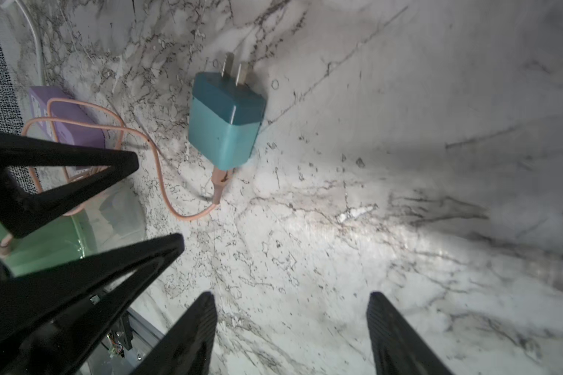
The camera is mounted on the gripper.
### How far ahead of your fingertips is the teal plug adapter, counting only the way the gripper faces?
7.5 cm

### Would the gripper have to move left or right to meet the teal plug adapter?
left

